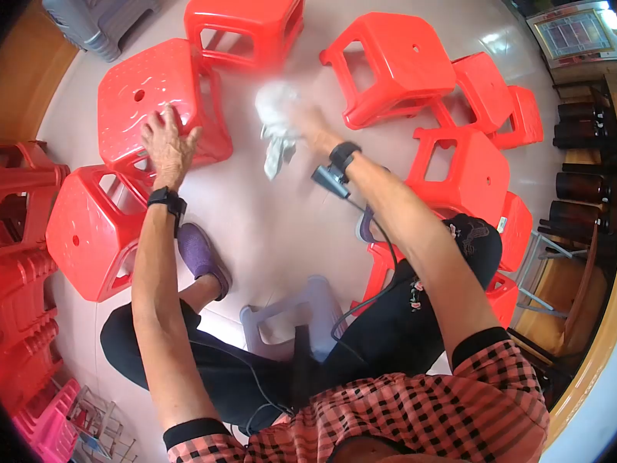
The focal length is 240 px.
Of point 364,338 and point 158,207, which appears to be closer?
point 158,207

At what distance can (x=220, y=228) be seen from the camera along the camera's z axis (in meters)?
0.692

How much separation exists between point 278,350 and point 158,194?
0.434 metres

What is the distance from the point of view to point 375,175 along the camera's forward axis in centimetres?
31.8

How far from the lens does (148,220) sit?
0.279 meters

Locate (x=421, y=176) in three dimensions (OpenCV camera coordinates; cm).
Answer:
(35.8, -17.2, 67.7)

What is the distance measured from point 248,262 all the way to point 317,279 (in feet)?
0.736

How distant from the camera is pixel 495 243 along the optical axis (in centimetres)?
30.6

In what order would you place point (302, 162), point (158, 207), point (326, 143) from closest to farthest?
point (158, 207) < point (326, 143) < point (302, 162)

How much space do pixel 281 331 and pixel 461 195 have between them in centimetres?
69.7

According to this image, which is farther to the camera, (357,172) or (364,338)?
(364,338)

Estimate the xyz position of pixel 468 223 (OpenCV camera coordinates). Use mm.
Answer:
(264, -11, 326)

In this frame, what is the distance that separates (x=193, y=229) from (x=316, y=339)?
1.570 ft

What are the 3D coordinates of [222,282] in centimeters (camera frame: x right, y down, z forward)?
(-25.4, 15.2, 65.5)

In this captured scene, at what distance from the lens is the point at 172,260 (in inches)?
11.18

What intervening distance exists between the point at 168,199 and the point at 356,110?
592 millimetres

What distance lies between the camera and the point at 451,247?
240 mm

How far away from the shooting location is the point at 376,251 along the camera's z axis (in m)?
0.742

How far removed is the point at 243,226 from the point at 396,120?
64.5 centimetres

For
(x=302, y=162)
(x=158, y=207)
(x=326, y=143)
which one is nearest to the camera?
(x=158, y=207)

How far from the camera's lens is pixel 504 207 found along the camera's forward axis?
610mm

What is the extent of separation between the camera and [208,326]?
39.37 inches
